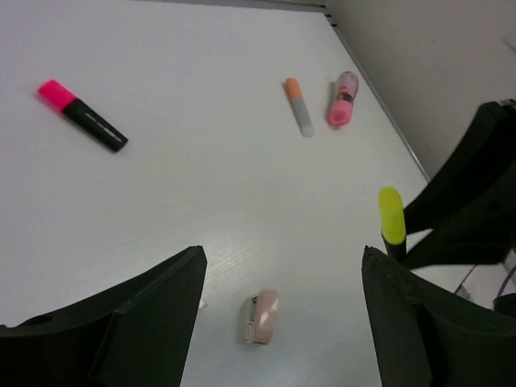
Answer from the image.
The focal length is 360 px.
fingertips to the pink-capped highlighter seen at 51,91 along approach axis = 0.29m
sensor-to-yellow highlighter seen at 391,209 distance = 0.23m
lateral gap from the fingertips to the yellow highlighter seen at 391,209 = Right by 0.07m
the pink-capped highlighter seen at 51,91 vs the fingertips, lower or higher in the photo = Higher
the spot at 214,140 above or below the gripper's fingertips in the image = Above
